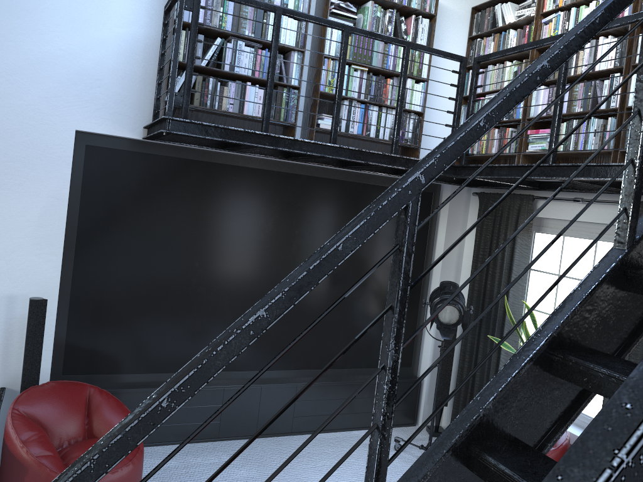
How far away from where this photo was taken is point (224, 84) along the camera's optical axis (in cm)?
433

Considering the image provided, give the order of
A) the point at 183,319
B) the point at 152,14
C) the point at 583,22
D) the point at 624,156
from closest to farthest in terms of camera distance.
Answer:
the point at 583,22
the point at 624,156
the point at 152,14
the point at 183,319

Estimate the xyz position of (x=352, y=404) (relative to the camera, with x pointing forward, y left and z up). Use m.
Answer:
(5.23, -0.29, -1.75)

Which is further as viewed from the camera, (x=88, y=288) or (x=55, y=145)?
(x=88, y=288)

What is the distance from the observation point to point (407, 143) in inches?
193

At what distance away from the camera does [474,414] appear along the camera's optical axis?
1.03m

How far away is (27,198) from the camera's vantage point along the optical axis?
3933mm

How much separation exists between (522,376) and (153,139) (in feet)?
11.5

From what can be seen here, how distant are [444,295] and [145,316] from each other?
2418 mm

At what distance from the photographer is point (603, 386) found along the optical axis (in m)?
1.01

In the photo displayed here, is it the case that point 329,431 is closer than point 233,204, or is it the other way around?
point 233,204

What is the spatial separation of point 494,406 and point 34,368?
3.69 metres

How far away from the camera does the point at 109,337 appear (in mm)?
4349

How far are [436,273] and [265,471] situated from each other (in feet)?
8.05

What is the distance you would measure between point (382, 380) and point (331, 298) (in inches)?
166

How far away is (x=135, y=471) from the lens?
3.46 metres

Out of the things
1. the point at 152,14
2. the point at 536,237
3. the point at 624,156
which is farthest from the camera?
the point at 536,237

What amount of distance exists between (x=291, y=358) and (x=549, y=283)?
2.35 m

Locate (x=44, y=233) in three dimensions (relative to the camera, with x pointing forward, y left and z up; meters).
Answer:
(4.00, 1.99, -0.10)

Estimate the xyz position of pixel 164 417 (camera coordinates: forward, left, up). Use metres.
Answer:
(0.78, 0.22, -0.28)

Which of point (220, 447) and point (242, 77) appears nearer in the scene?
point (242, 77)

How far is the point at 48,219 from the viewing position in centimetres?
400

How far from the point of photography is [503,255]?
16.2ft
